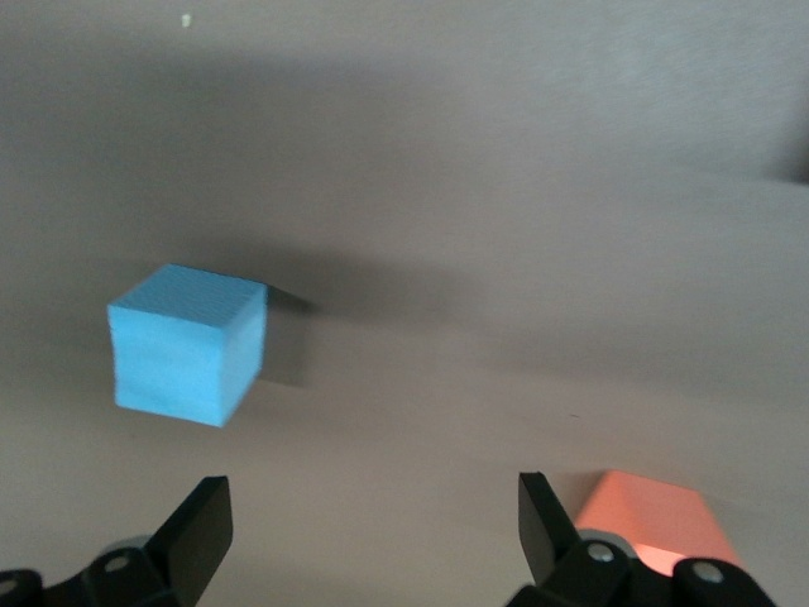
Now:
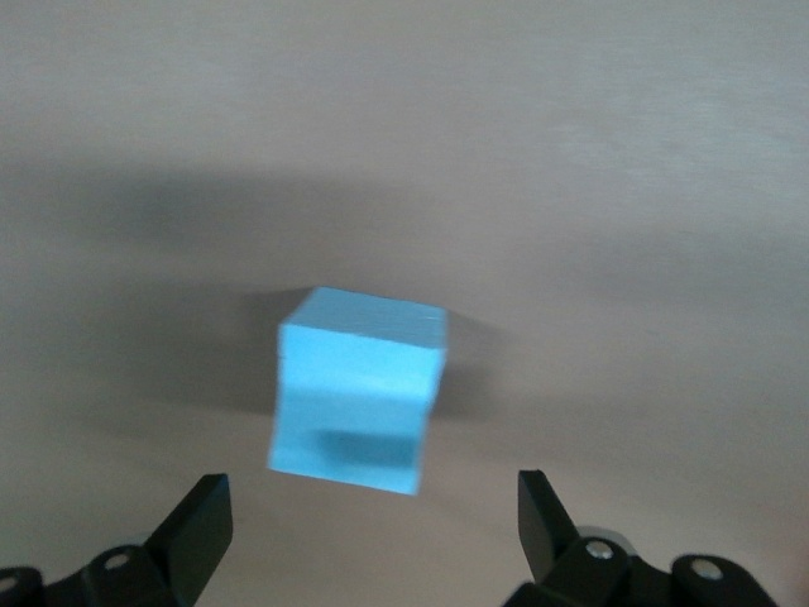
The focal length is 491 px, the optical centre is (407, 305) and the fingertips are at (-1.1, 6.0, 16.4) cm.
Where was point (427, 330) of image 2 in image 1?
[230, 309]
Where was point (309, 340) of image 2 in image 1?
[128, 321]
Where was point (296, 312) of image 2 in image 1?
[128, 292]
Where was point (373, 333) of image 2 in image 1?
[177, 312]
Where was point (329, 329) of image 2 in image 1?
[142, 309]
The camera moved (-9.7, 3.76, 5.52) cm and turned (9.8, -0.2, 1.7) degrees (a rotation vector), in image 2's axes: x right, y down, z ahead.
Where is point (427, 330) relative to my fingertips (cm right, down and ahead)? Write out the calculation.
In image 1: (230, 309)
Lens distortion: small
Without the rotation = (230, 309) rotated by (-9.8, 0.2, -1.7) degrees = (230, 399)
Parallax in x = 230 - 427 = -197 px
Pixels from centre = 230 - 407 = -177 px
Depth = (focal length × move right - pixels from centre × move ahead) / parallax = (491 × (-9.7) - (-177) × 5.52) / (-197) = (-4762.7 - (-977.04)) / (-197) = -3785.66 / (-197) = 19.2 cm
Right of the camera = (x - centre x) × depth / focal length = (427 - 407) × 19.2 / 491 = 0.8 cm
Down from the camera = (y - centre y) × depth / focal length = (330 - 305) × 19.2 / 491 = 1.0 cm
Offset = (right, down, depth) - fingertips = (0.8, 1.0, 19.2) - (-1.1, 6.0, 16.4) = (1.9, -5.0, 2.8) cm
Is that point where the fingertips would close? no
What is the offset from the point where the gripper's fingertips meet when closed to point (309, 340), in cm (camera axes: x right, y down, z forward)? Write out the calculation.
In image 1: (128, 321)
Lens distortion: small
Without the rotation = (128, 321) rotated by (-9.8, 0.2, -1.7) degrees = (126, 415)
Parallax in x = 126 - 309 = -183 px
Pixels from centre = 126 - 407 = -281 px
Depth = (focal length × move right - pixels from centre × move ahead) / parallax = (491 × (-9.7) - (-281) × 5.52) / (-183) = (-4762.7 - (-1551.12)) / (-183) = -3211.58 / (-183) = 17.5 cm
Right of the camera = (x - centre x) × depth / focal length = (309 - 407) × 17.5 / 491 = -3.5 cm
Down from the camera = (y - centre y) × depth / focal length = (340 - 305) × 17.5 / 491 = 1.2 cm
Offset = (right, down, depth) - fingertips = (-3.5, 1.2, 17.5) - (-1.1, 6.0, 16.4) = (-2.4, -4.8, 1.1) cm
Is that point where the fingertips would close? no
